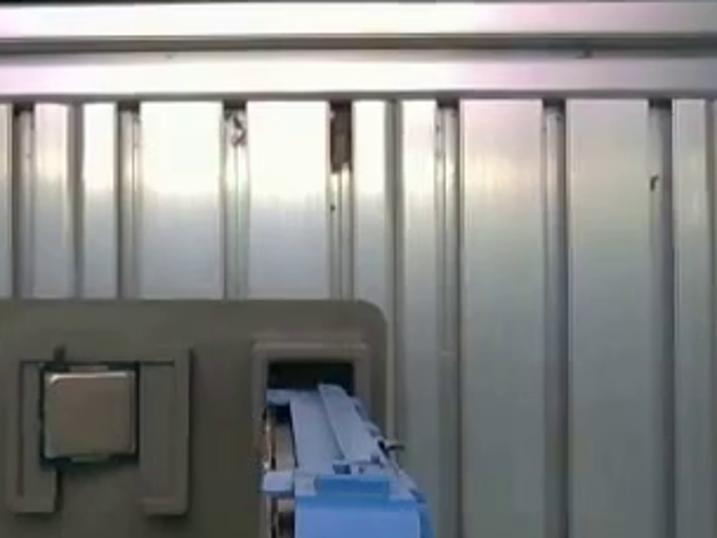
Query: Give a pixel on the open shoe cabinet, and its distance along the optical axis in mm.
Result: Not found.
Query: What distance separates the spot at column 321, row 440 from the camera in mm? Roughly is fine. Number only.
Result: 183
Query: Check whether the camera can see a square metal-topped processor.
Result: Yes.
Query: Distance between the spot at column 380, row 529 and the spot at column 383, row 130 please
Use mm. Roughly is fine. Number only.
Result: 241
